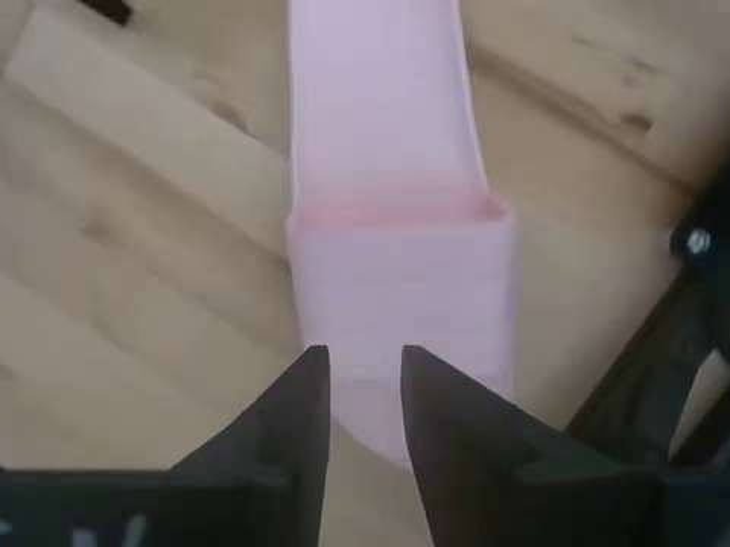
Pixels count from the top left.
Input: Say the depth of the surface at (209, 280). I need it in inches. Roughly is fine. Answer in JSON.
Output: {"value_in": 10}
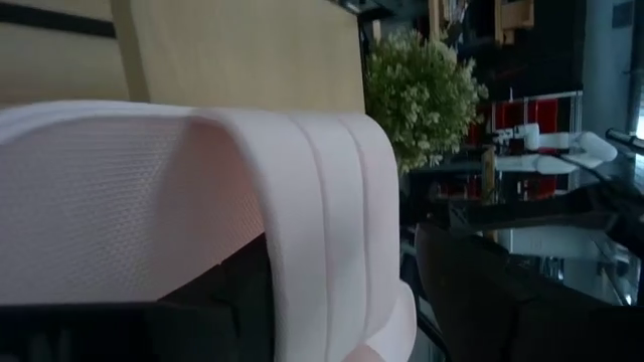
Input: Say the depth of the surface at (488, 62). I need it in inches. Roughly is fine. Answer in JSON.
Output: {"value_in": 138}
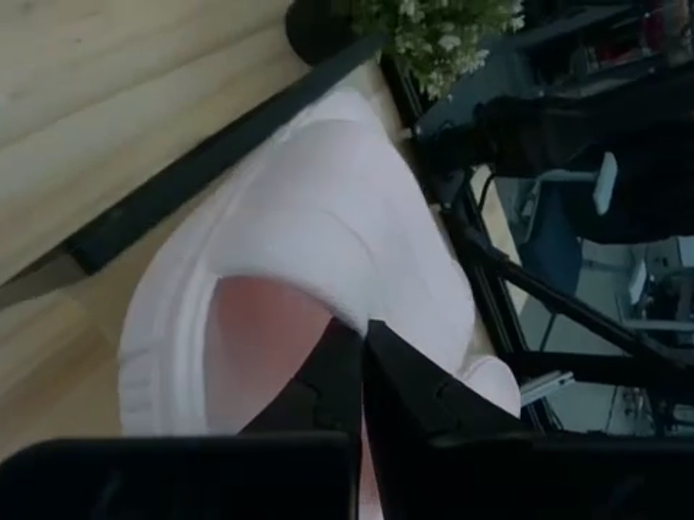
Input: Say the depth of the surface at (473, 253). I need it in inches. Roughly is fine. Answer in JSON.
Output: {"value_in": 26}
